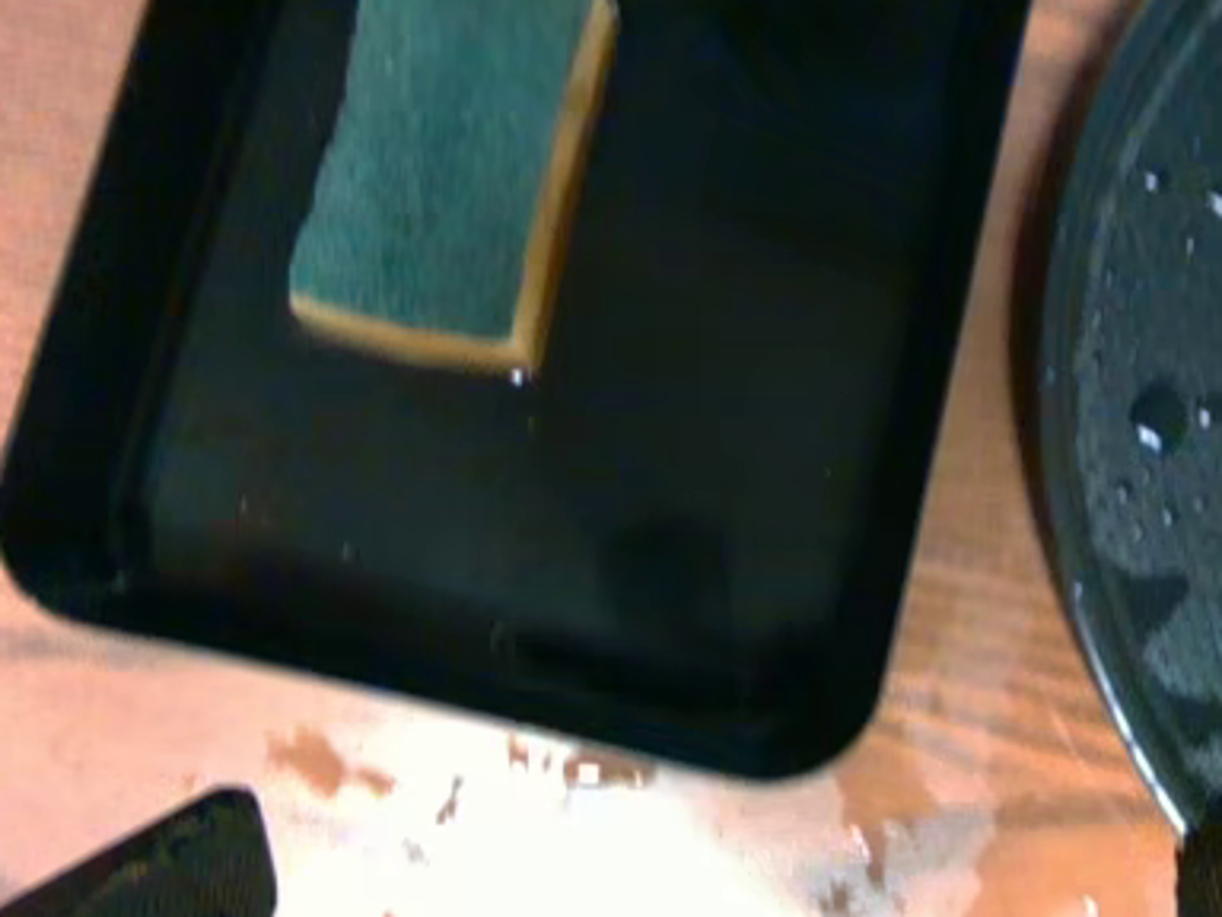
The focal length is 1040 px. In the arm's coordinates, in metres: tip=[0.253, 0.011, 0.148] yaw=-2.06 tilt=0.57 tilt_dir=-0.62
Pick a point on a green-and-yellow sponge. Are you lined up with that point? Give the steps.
Green-and-yellow sponge: at (456, 144)
Going straight down, the gripper lands at: (667, 688)
Offset right in the picture ≈ -0.050 m
Offset up in the picture ≈ 0.123 m
Picture right, in the arm's axes = (cos(yaw), sin(yaw)) = (cos(-2.06), sin(-2.06)) = (-0.470, -0.883)
Picture up, in the arm's axes = (-sin(yaw), cos(yaw)) = (0.883, -0.470)
Move = offset right × picture right + offset up × picture up = -0.050 × (-0.470, -0.883) + 0.123 × (0.883, -0.470) = (0.132, -0.014) m
New position = tip + move = (0.253, 0.011) + (0.132, -0.014) = (0.385, -0.003) m
Length of the move = √(0.132² + (-0.014)²) = 0.133 m
Lined up (within 0.02 m)? 0.133 ≥ 0.02, so no
